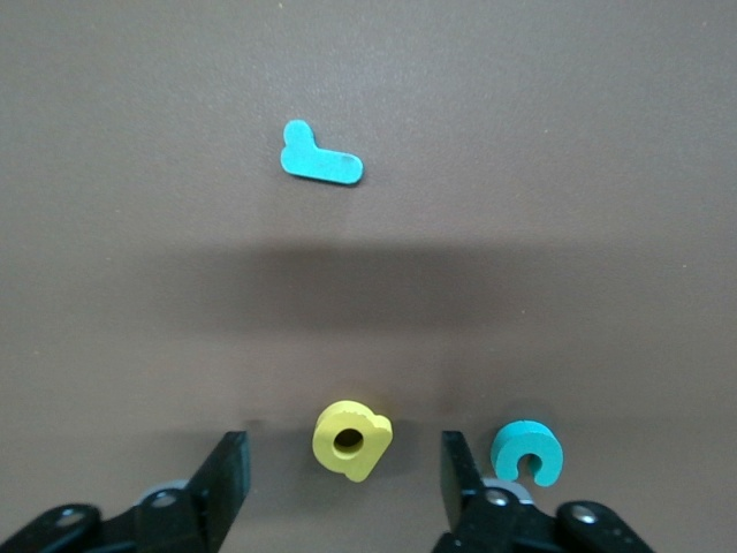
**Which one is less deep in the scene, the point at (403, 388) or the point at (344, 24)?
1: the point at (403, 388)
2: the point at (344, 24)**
2

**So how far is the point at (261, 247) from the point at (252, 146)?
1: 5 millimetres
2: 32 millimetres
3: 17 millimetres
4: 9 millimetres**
2

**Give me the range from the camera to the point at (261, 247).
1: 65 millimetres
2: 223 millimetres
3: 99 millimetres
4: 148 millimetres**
4

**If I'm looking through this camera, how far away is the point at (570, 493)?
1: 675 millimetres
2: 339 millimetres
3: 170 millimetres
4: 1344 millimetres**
3

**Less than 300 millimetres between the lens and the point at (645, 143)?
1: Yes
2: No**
1

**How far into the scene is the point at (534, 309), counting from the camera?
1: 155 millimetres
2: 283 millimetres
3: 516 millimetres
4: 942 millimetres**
1

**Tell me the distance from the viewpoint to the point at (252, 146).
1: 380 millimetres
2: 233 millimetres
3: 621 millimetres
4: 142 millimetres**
4

